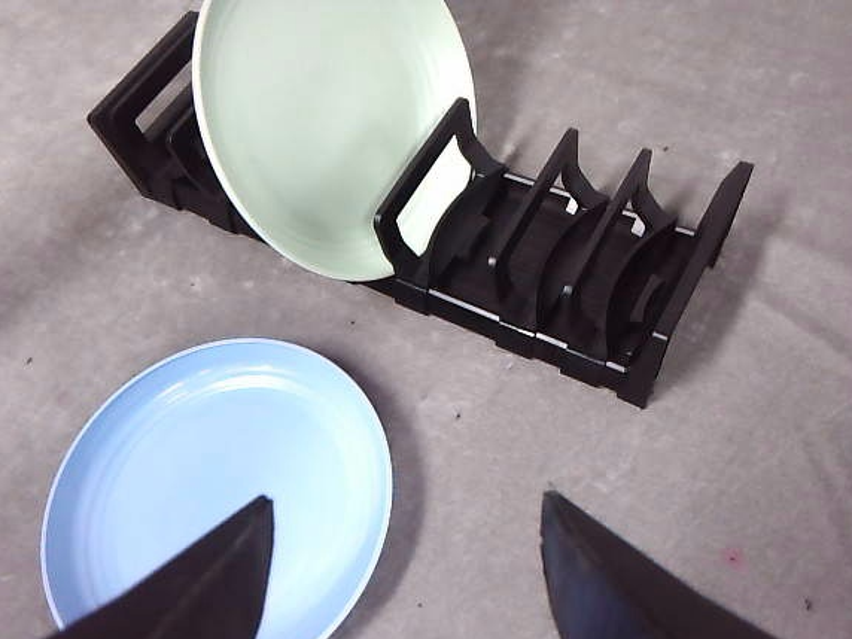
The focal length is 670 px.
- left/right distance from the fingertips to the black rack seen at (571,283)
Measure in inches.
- For the black rack seen at (571,283): 3.3 in right.
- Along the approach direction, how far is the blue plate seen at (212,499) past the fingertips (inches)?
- Estimated 9.0 in.
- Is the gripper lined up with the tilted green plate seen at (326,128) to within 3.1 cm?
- No.
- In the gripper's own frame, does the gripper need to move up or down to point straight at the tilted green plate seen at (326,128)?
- For pointing at the tilted green plate seen at (326,128), the required vertical shift in the gripper's own frame is up.
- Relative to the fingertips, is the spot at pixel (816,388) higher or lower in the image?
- In the image, the spot at pixel (816,388) appears higher than the fingertips.
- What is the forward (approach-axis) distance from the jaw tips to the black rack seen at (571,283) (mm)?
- Approximately 223 mm.
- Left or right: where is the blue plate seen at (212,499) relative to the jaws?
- I'd say left.
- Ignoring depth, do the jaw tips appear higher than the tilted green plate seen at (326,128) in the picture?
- No.
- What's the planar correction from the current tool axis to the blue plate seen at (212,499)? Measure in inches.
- To center the blue plate seen at (212,499) on the tool axis, the gripper moves 4.4 in left and 5.8 in down.
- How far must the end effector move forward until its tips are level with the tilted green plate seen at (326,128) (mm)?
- Roughly 322 mm.
